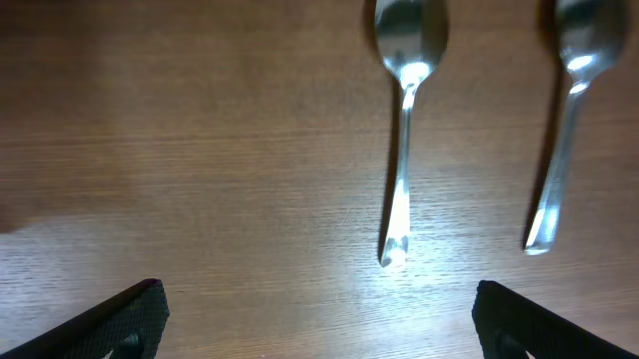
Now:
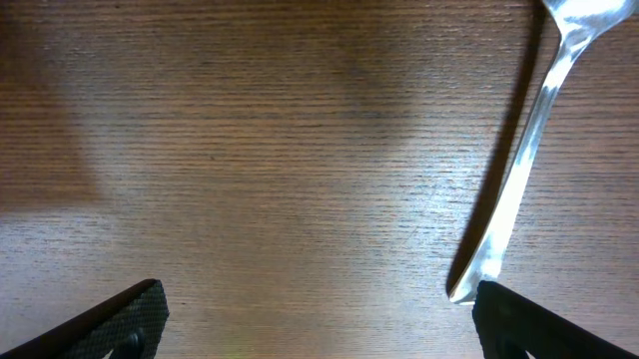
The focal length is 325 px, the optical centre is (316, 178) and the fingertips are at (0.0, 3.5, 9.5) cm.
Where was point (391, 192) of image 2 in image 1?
[332, 184]
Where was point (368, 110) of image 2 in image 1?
[312, 130]
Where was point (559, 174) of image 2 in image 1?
[430, 165]
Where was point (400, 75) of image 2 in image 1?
[328, 109]
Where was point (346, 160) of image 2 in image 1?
[301, 163]
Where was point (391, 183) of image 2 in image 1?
[331, 178]
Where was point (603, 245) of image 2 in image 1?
[470, 215]
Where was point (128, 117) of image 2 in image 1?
[158, 138]
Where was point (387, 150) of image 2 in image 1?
[326, 154]
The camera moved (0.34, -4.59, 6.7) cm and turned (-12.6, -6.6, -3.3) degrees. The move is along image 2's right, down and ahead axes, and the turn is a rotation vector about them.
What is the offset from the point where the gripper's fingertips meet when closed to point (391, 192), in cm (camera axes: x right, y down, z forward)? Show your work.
Same point in image 1: (332, 184)
Lens distortion: small
Corrected for the turn = (332, 184) rotated by (12.6, 6.6, 3.3) degrees = (372, 113)
Parallax in y = 113 - 192 = -79 px
Pixels from centre = 113 - 178 = -65 px
Depth = (focal length * move down - pixels from centre * move ahead) / parallax = (325 * (-4.59) - (-65) * 6.7) / (-79) = (-1491.75 - (-435.5)) / (-79) = -1056.25 / (-79) = 13.4 cm
Right of the camera = (x - centre x) * depth / focal length = (391 - 316) * 13.4 / 325 = 3.1 cm
Down from the camera = (y - centre y) * depth / focal length = (192 - 178) * 13.4 / 325 = 0.6 cm
From the fingertips = (right, down, depth) - fingertips = (3.1, 0.6, 13.4) - (0.0, 3.5, 9.5) = (3.1, -2.9, 3.9) cm
Would the fingertips close on that exact spot? no
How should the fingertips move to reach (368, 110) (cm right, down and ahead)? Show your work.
Same point in image 1: (312, 130)
Lens distortion: small
Corrected for the turn = (312, 130) rotated by (12.6, 6.6, 3.3) degrees = (356, 54)
Parallax in y = 54 - 110 = -56 px
Pixels from centre = 54 - 178 = -124 px
Depth = (focal length * move down - pixels from centre * move ahead) / parallax = (325 * (-4.59) - (-124) * 6.7) / (-56) = (-1491.75 - (-830.8)) / (-56) = -660.95 / (-56) = 11.8 cm
Right of the camera = (x - centre x) * depth / focal length = (368 - 316) * 11.8 / 325 = 1.9 cm
Down from the camera = (y - centre y) * depth / focal length = (110 - 178) * 11.8 / 325 = -2.5 cm
From the fingertips = (right, down, depth) - fingertips = (1.9, -2.5, 11.8) - (0.0, 3.5, 9.5) = (1.9, -6.0, 2.3) cm
Would the fingertips close on that exact spot? no
